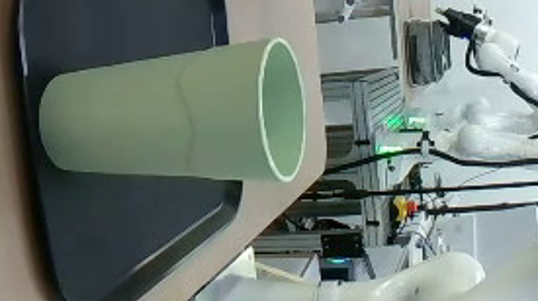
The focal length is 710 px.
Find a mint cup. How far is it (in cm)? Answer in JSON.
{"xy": [216, 114], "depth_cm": 38.6}
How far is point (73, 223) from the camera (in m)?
0.452
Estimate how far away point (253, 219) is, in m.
0.833
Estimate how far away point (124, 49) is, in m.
0.538
